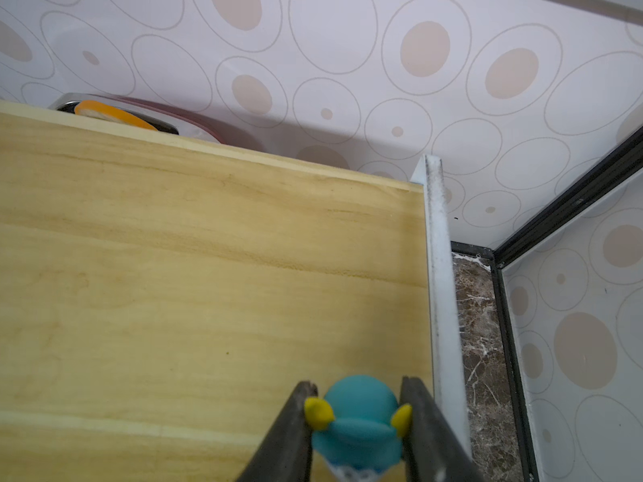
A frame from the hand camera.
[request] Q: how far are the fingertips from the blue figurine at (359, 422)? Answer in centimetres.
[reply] 2.0 cm
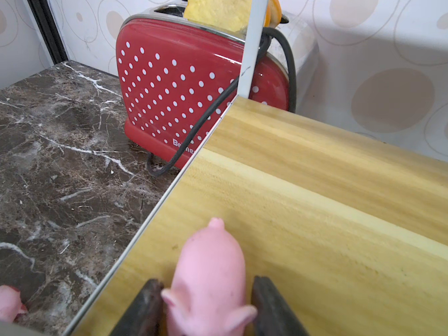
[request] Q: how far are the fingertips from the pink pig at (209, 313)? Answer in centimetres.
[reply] 2.1 cm
